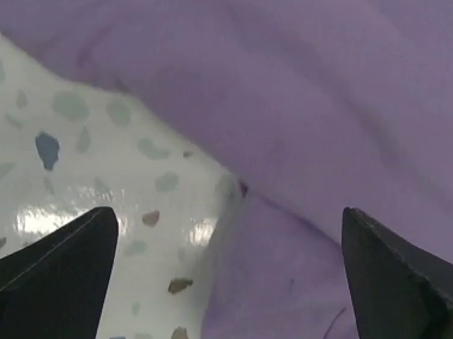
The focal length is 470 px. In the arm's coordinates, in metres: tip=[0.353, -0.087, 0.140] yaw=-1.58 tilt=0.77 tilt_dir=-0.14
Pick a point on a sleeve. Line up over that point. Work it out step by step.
Sleeve: at (275, 316)
Spot straight below the gripper: (209, 164)
Offset right in the image ≈ 0.035 m
Offset up in the image ≈ -0.084 m
Image right, in the arm's axes = (cos(yaw), sin(yaw)) = (cos(-1.58), sin(-1.58)) = (-0.009, -1.000)
Image up, in the arm's axes = (-sin(yaw), cos(yaw)) = (1.000, -0.009)
Move = offset right · image right + offset up · image up = 0.035 · (-0.009, -1.000) + (-0.084) · (1.000, -0.009) = (-0.084, -0.034) m
New position = tip + move = (0.353, -0.087) + (-0.084, -0.034) = (0.269, -0.121) m
Length of the move = √((-0.084)² + (-0.034)²) = 0.091 m
Already lined up (within 0.02 m)? 0.091 ≥ 0.02, so no
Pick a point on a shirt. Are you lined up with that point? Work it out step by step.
Shirt: at (367, 65)
Spot straight below the gripper: (209, 164)
Offset right in the image ≈ 0.087 m
Offset up in the image ≈ 0.058 m
Image right, in the arm's axes = (cos(yaw), sin(yaw)) = (cos(-1.58), sin(-1.58)) = (-0.009, -1.000)
Image up, in the arm's axes = (-sin(yaw), cos(yaw)) = (1.000, -0.009)
Move = offset right · image right + offset up · image up = 0.087 · (-0.009, -1.000) + 0.058 · (1.000, -0.009) = (0.057, -0.088) m
New position = tip + move = (0.353, -0.087) + (0.057, -0.088) = (0.410, -0.175) m
Length of the move = √(0.057² + (-0.088)²) = 0.105 m
Lined up (within 0.02 m)? 0.105 ≥ 0.02, so no
